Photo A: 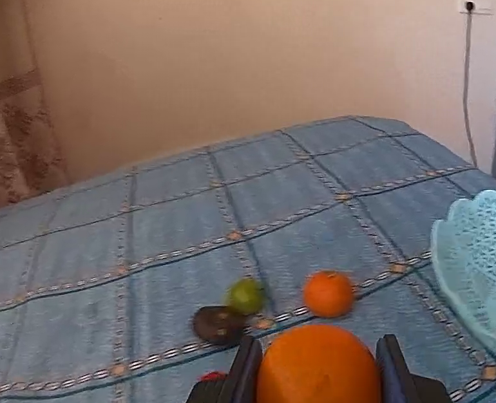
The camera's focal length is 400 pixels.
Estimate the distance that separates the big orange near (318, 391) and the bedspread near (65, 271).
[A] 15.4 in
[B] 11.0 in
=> A
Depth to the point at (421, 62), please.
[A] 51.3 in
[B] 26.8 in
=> A
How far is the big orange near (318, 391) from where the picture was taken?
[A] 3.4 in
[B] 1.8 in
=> A
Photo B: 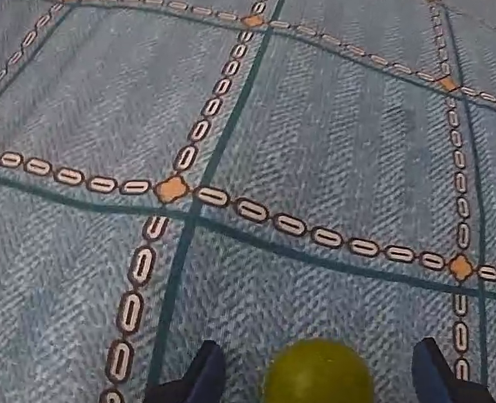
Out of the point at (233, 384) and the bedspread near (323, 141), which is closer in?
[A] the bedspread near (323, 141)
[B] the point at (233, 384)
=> B
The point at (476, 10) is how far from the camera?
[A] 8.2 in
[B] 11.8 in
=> B
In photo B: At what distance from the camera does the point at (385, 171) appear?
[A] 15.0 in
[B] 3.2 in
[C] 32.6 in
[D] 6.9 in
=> D
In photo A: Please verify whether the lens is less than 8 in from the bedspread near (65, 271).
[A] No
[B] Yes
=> A
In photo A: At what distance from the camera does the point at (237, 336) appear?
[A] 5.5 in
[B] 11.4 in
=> B
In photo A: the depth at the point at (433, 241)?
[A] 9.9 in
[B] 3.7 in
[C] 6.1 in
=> A
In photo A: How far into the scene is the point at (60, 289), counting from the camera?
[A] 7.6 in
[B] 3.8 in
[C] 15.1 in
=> C
